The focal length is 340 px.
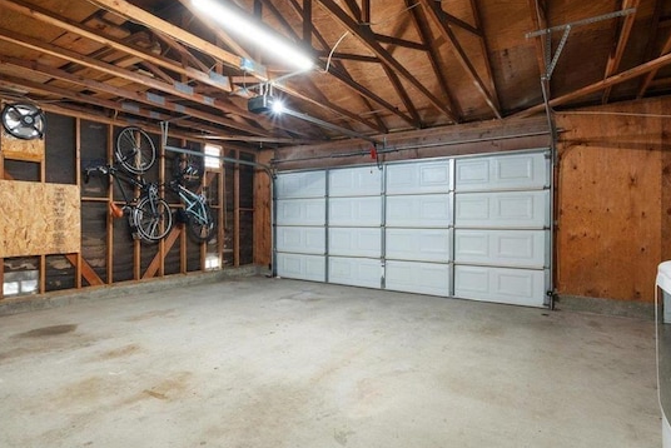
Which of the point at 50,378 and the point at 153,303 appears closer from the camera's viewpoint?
the point at 50,378

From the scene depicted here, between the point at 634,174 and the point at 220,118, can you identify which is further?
the point at 220,118

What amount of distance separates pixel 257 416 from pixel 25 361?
2487 millimetres

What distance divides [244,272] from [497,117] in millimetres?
6181

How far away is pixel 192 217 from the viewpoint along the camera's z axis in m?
6.89

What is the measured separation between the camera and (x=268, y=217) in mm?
8336

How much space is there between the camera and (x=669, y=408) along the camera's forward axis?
1.67m

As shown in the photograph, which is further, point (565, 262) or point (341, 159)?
point (341, 159)

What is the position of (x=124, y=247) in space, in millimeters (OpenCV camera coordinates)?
(-3824, 420, 6106)

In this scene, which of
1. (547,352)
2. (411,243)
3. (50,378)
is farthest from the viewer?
(411,243)

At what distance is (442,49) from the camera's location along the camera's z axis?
4.21 m

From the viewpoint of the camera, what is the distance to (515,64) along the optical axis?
14.6 feet

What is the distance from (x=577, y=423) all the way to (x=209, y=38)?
481cm

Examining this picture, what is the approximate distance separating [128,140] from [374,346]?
5608 millimetres

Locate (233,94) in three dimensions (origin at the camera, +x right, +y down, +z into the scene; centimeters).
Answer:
(-149, -189, 494)

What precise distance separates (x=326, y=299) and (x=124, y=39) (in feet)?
14.4

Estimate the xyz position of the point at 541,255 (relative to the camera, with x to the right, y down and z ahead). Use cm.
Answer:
(315, 49, 525)

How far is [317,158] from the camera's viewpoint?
758 centimetres

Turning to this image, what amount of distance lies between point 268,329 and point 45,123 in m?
4.70

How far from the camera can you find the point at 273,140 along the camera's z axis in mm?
6957

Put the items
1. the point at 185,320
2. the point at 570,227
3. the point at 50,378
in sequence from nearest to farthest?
the point at 50,378 → the point at 185,320 → the point at 570,227

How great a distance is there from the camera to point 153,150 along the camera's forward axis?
6.40 meters

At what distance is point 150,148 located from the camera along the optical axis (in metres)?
6.40
